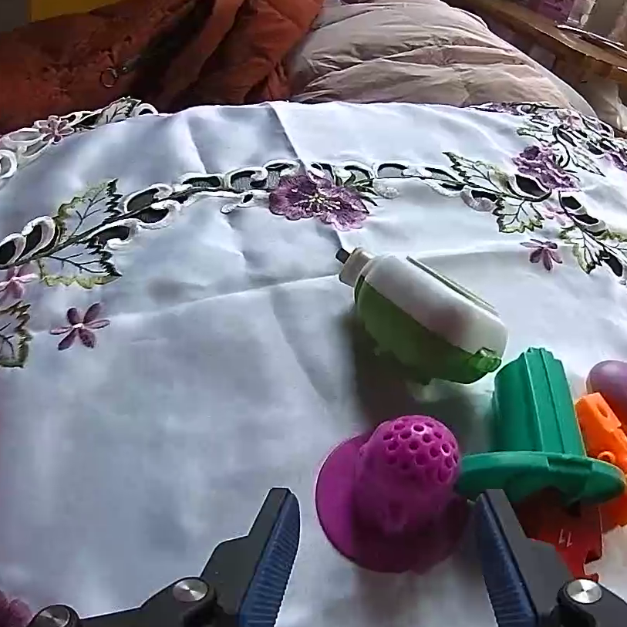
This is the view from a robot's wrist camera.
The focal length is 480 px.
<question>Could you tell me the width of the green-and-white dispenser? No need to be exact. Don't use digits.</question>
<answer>four centimetres</answer>
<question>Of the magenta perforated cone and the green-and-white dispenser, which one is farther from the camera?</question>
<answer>the green-and-white dispenser</answer>
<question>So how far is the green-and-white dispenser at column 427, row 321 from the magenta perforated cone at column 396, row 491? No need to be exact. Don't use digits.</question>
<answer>six centimetres</answer>
